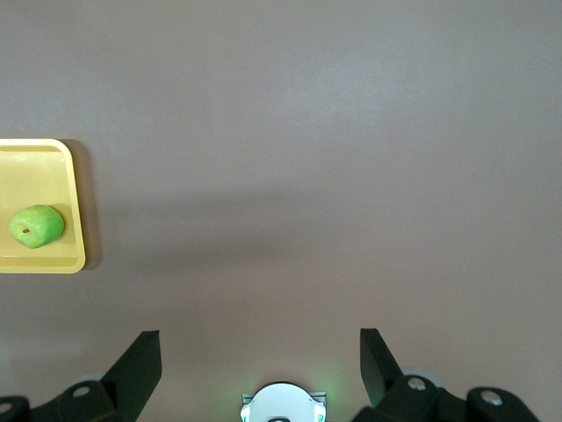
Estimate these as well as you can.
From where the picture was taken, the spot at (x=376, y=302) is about 27.4 inches away.
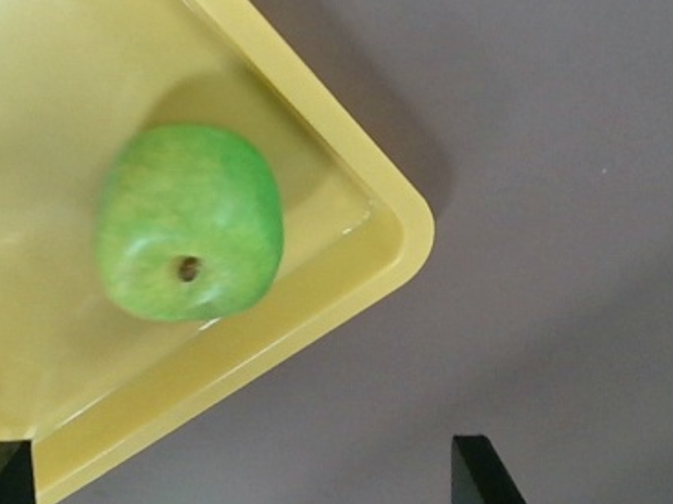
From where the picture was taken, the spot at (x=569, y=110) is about 13.2 inches away.
